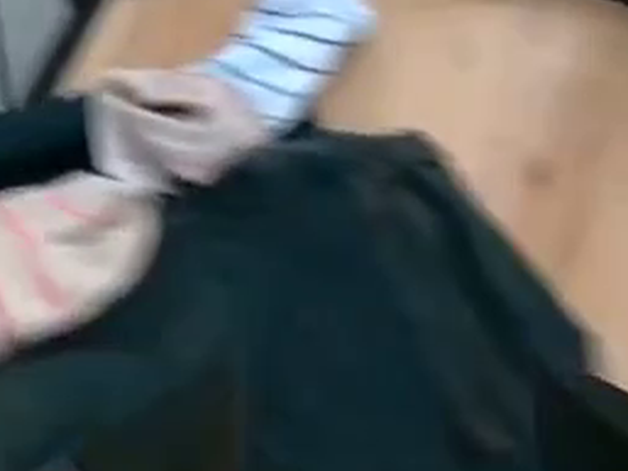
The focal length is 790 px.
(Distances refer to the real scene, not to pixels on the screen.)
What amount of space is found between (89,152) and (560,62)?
311mm

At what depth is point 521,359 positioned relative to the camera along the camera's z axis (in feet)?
1.268

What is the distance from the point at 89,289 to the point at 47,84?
0.227 meters

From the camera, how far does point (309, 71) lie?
1.521 feet

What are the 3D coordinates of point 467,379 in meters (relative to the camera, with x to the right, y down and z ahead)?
(0.074, 0.070, 0.379)

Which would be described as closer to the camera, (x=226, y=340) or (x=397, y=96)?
(x=226, y=340)

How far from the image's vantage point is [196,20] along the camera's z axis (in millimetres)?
505

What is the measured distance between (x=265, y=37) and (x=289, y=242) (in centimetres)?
17.4

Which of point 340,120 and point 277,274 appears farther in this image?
point 340,120

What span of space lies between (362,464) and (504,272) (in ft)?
0.437

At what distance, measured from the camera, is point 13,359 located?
276 mm

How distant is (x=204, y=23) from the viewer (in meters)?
0.504

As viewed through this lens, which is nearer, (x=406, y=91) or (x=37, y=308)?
(x=37, y=308)

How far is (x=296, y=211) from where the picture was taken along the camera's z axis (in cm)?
35.8

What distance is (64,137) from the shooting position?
34.8cm

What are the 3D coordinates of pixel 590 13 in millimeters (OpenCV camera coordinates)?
(183, -147, 532)

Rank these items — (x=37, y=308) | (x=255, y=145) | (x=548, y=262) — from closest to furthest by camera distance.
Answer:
(x=37, y=308), (x=255, y=145), (x=548, y=262)

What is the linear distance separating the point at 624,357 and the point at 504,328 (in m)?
0.083

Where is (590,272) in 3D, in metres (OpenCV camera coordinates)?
(0.157, 0.021, 0.449)

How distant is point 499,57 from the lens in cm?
51.1

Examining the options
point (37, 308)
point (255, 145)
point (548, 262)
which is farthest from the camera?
point (548, 262)

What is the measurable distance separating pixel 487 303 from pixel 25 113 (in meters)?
0.235

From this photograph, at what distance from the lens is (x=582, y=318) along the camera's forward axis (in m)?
0.435
